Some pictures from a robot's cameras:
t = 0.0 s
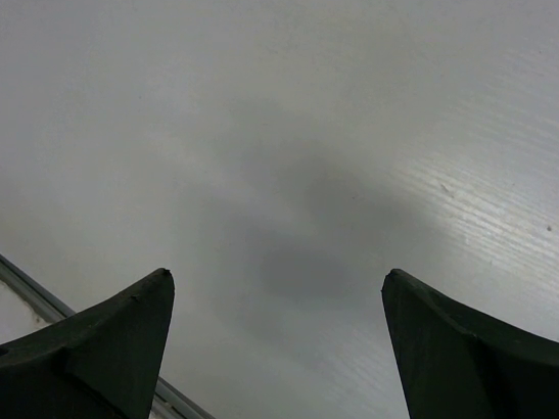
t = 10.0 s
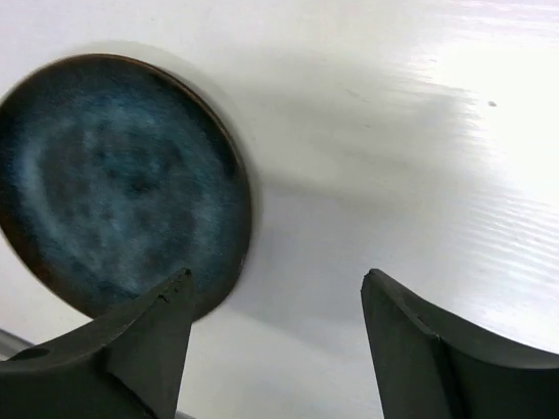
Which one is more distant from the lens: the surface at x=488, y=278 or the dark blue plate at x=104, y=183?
the dark blue plate at x=104, y=183
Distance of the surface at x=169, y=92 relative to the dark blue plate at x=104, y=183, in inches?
approximately 3.0 inches
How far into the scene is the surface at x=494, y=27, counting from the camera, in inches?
approximately 6.8 inches
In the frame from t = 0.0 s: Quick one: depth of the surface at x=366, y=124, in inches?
approximately 10.6 inches
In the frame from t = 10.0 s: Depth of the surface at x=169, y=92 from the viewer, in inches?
approximately 8.5 inches
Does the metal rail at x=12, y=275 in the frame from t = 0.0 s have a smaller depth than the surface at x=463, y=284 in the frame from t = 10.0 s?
no
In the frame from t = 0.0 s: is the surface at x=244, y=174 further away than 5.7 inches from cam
yes
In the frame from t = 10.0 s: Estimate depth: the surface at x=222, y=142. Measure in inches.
approximately 8.3 inches
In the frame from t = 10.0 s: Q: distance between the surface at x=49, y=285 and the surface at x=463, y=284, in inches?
approximately 10.3 inches
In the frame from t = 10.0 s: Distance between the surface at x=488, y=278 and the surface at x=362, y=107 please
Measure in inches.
approximately 4.1 inches
